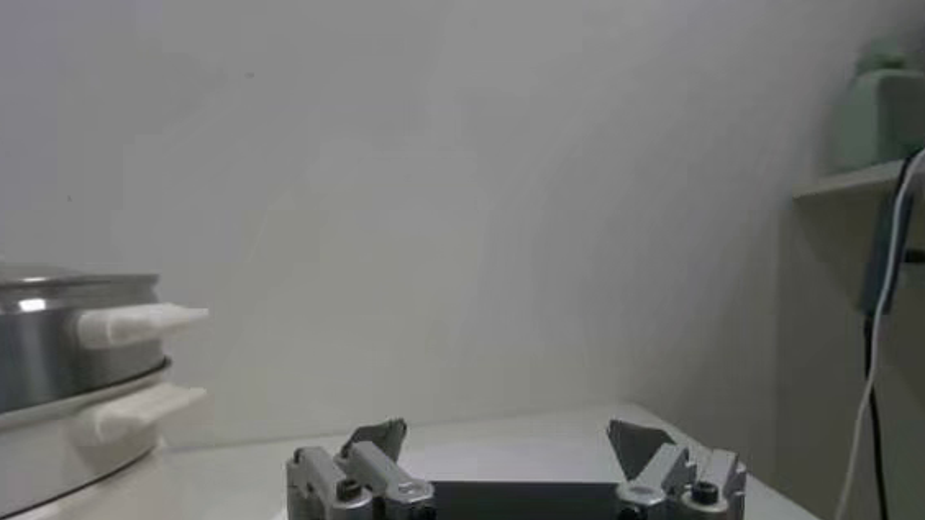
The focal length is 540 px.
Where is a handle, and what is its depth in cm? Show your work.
Location: (110, 327)
Endpoints: (78, 332), (205, 317)
Size in the image = √((205 - 78)² + (332 - 317)²) = 128 px
Actual size ≈ 8.5 cm
Depth = focal length · actual size / size in the image = 540 · 8.5 / 128 = 35.9 cm
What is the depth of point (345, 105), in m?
0.687
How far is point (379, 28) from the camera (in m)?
0.687
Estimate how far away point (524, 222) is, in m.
0.744
